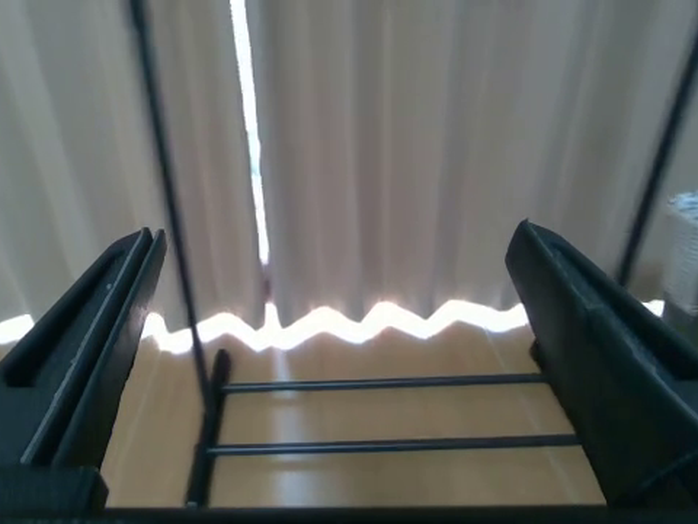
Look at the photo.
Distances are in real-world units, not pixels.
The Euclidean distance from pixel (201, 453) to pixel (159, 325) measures 41 cm.
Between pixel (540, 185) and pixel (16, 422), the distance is 110 cm.
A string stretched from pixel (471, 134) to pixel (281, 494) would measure 78 cm.
